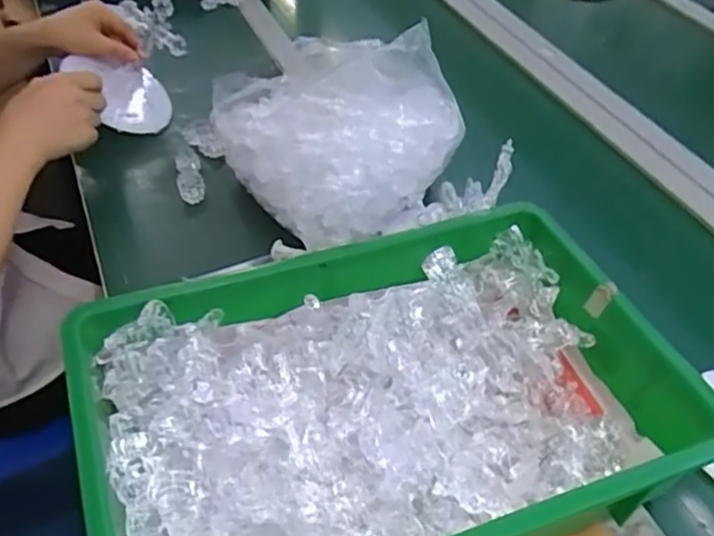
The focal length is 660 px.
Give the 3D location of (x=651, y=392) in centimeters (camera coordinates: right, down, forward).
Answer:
(23.1, 9.8, 51.2)

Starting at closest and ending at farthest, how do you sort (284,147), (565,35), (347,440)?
(347,440), (284,147), (565,35)

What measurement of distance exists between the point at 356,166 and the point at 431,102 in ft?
0.326

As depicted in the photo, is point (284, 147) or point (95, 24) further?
point (95, 24)

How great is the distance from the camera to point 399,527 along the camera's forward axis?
1.391 feet

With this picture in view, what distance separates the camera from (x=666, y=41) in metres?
1.344

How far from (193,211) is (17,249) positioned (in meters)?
0.263

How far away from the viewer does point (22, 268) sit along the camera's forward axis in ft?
2.703

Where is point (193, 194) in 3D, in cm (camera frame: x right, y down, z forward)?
(-18.1, -8.0, 73.6)

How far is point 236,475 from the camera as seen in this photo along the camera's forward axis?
43.1 cm

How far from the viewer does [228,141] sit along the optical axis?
723 millimetres

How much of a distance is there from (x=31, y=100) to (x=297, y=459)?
17.50 inches

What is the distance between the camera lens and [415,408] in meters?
0.502

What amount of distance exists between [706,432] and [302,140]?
0.414 meters

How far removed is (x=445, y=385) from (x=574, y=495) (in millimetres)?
134

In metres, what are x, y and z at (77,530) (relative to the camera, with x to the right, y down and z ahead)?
(-0.477, 0.448, 1.096)

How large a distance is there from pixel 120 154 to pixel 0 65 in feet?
0.610

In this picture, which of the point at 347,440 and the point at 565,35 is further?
the point at 565,35

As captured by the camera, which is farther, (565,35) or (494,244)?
(565,35)

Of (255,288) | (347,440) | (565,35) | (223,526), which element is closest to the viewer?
(223,526)

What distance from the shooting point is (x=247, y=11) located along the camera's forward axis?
3.607 ft

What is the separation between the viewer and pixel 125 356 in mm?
503

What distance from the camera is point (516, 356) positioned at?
54.4cm
